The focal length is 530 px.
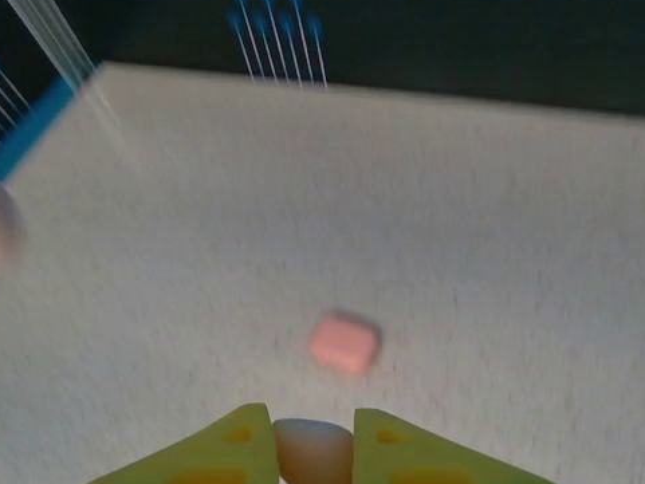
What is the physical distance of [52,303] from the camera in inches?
22.11

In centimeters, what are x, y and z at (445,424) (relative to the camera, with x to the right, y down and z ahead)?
(9.9, 14.7, 42.3)

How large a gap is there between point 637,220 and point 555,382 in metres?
0.185

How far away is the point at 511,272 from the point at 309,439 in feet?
1.452

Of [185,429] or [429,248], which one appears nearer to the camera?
[185,429]

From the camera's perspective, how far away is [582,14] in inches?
19.74

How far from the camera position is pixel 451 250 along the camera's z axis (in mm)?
514

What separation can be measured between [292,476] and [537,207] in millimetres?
497

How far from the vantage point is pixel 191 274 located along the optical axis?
1.809ft

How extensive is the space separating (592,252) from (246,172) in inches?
14.84

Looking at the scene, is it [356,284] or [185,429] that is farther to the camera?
[356,284]

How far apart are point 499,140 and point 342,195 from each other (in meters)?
0.184

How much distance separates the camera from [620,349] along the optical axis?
1.419 feet

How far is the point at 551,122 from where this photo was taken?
1.913 feet

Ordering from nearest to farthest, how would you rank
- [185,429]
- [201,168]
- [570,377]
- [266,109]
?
[570,377] → [185,429] → [201,168] → [266,109]

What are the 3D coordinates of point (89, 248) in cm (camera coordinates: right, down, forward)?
(-27.0, 0.8, 59.8)

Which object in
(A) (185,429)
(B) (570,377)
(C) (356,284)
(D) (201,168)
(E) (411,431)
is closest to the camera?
(E) (411,431)

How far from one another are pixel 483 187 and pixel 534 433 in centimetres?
25.0

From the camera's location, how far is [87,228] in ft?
2.024

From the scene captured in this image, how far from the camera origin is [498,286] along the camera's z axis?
48.3cm

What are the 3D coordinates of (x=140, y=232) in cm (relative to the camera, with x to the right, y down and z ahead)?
(-21.0, -1.1, 59.8)

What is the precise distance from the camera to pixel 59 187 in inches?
26.33

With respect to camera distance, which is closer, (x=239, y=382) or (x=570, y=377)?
(x=570, y=377)
